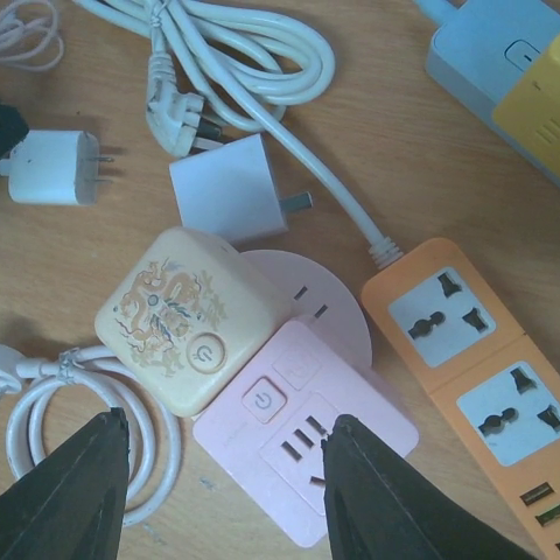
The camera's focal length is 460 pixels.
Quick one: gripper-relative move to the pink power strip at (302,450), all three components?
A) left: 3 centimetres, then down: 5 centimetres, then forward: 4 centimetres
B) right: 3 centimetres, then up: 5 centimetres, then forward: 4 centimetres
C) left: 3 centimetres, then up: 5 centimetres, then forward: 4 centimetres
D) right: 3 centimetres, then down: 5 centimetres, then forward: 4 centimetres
D
